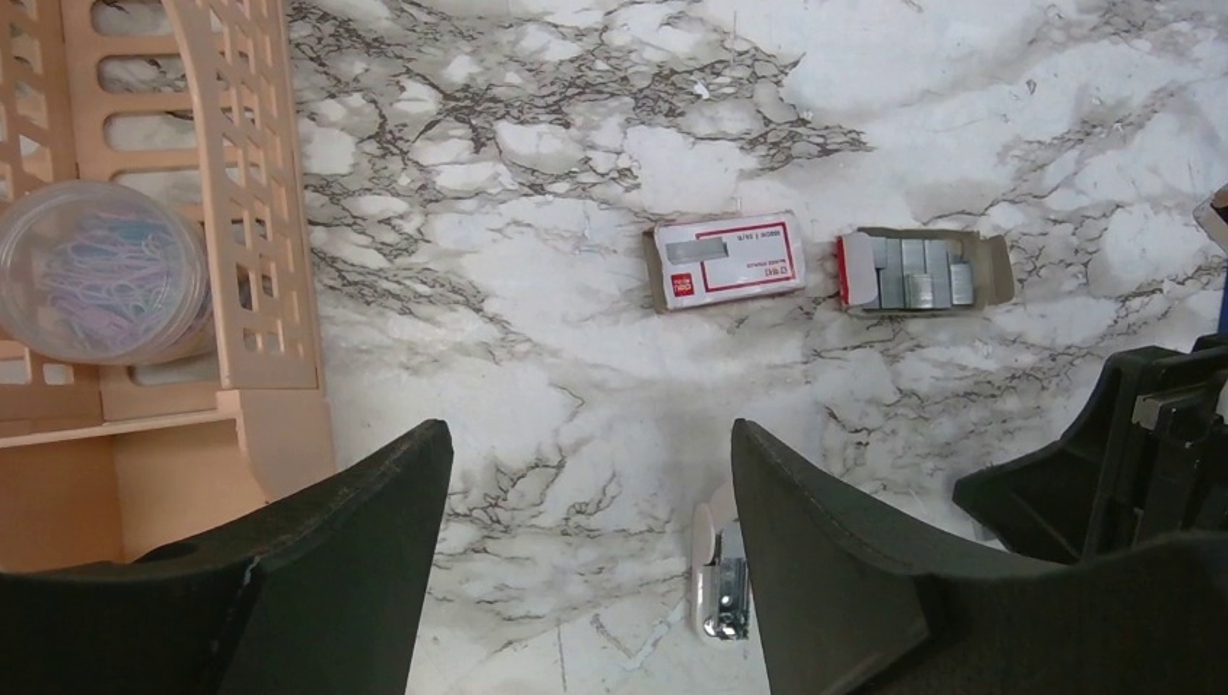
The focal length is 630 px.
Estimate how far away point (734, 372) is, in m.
0.296
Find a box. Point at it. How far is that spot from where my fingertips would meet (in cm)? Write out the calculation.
Where the fingertips would meet: pixel (589, 434), depth ≈ 14.9 cm
Box: pixel (727, 259), depth ≈ 28.1 cm
Ahead = object depth - fingertip depth = 28.1 - 14.9 = 13.2 cm
Right of the fingertips ≈ 5.5 cm
Down from the fingertips ≈ -6.1 cm
Total distance = sqrt(ahead^2 + right^2 + down^2) = sqrt(13.2^2 + 5.5^2 + (-6.1)^2) = 15.5 cm
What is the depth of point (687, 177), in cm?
29.6
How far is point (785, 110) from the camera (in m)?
0.307
